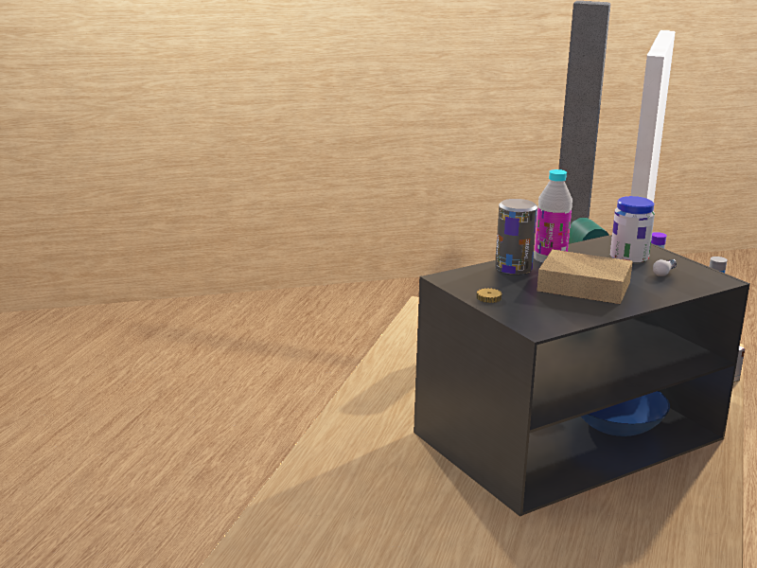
Give the depth of the bulb @ (663, 267) relative to the camera. (Unit: m)
Estimated at 1.81 m.
Compute the depth of the jar @ (632, 229) in camera coordinates. (Unit: m)
1.85 m, roughly.
How far is the bulb @ (663, 267) away from the gear @ (489, 295) (m)?
Approximately 0.33 m.
Which has more distance from the camera: the gear @ (489, 295) or the surface at (355, 171)?
the surface at (355, 171)
How much distance separates the camera from the can @ (516, 237) (m)?
Estimated at 1.79 m.
The surface at (204, 552) is how far from the camera (m)?
It's 2.71 m away.
